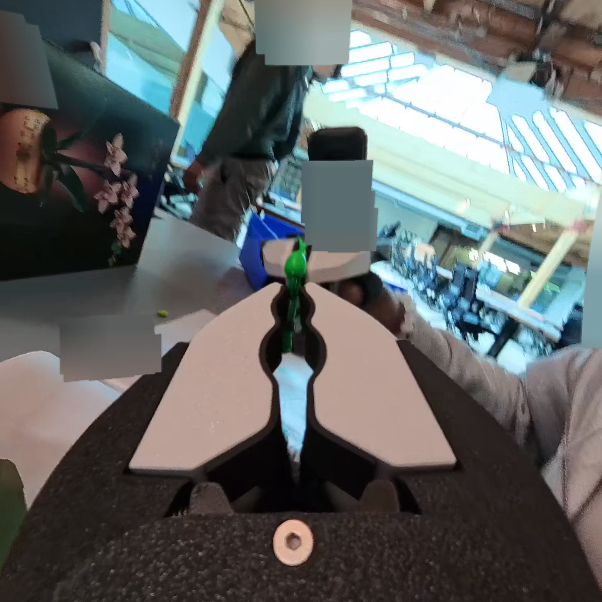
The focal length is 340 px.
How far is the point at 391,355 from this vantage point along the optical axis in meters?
0.090

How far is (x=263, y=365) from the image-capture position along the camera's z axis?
0.087m

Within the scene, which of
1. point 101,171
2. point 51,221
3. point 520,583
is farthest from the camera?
point 101,171

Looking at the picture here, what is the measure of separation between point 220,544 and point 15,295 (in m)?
0.318

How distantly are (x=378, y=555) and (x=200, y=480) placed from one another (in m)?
0.033

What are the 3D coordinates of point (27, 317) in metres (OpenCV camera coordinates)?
(-0.210, 0.013, 0.252)

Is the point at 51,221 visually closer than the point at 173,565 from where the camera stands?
No

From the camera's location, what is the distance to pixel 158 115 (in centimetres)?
36.4

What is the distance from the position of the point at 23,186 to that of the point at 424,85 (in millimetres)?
5395

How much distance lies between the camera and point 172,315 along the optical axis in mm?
360

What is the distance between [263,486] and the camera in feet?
0.623

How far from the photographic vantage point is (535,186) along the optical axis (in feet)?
16.304

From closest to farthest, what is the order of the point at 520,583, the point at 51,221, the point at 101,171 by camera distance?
1. the point at 520,583
2. the point at 51,221
3. the point at 101,171

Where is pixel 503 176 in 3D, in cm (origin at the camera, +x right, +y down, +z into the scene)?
(292.5, -178.4, 499.2)

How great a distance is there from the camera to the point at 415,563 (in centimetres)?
4.7

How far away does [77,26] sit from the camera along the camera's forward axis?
379 millimetres

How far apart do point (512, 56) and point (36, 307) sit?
16.031 ft

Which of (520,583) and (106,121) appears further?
(106,121)

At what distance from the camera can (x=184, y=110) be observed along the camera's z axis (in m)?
4.408

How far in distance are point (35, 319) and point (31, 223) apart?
8.9cm

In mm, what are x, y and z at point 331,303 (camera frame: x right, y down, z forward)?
(10, 1, 112)

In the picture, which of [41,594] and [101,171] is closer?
[41,594]

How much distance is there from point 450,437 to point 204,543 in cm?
5.0
